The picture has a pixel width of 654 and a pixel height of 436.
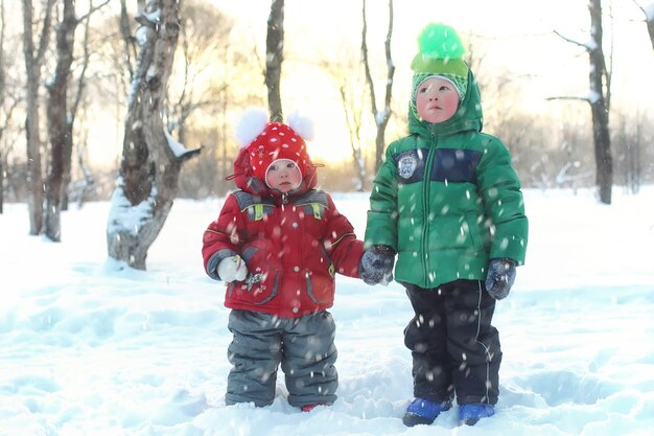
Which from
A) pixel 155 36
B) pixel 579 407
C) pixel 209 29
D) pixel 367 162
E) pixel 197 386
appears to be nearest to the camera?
pixel 579 407

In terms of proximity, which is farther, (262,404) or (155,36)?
(155,36)

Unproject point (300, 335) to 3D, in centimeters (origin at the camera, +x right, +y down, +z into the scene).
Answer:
(-13, 57, 304)

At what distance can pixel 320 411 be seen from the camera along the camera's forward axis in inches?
114

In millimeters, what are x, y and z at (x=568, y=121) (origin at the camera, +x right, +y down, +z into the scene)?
(20510, -8151, 52938)

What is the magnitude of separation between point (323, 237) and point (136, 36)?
179 inches

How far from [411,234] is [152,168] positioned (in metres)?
4.42

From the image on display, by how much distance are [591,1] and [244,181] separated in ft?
49.8

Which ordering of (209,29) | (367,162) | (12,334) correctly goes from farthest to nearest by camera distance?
(367,162)
(209,29)
(12,334)

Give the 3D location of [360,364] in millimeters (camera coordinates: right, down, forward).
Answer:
(204, 880, 3758)

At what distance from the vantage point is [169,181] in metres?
6.64

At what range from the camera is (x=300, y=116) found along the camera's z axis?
3.24 meters

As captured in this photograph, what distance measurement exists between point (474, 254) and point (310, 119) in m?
1.12

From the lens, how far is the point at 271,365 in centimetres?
306

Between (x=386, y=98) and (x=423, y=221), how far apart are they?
19.8 m

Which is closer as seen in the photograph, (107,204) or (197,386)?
(197,386)

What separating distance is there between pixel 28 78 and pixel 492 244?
12.9m

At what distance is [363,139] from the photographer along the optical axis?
39.8m

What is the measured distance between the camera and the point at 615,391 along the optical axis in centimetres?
298

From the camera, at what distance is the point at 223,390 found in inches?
133

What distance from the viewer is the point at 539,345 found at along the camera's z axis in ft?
13.4

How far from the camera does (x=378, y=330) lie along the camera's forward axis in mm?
4855

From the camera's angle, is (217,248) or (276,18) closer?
(217,248)
